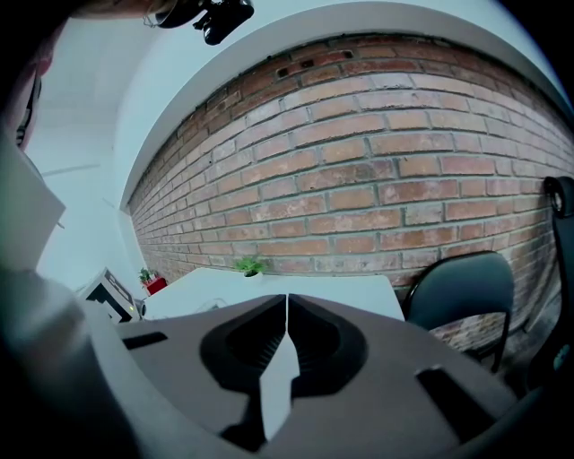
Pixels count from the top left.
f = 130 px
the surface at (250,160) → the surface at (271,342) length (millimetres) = 416
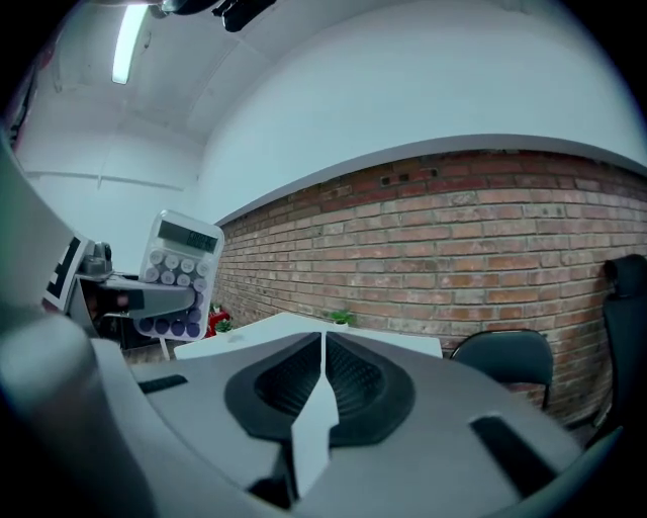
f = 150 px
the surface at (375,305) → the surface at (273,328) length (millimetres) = 465
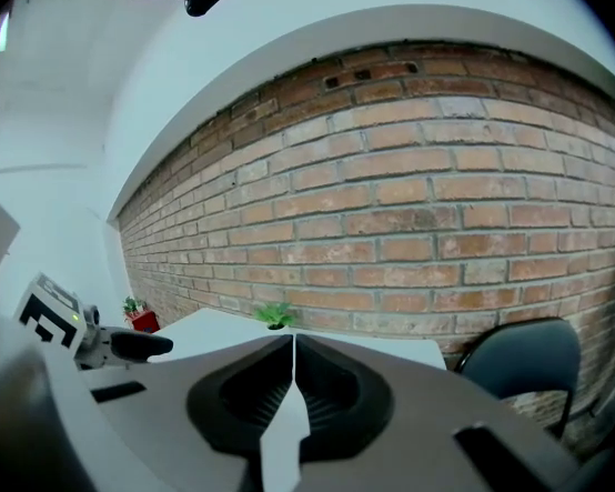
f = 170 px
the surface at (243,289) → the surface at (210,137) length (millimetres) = 538
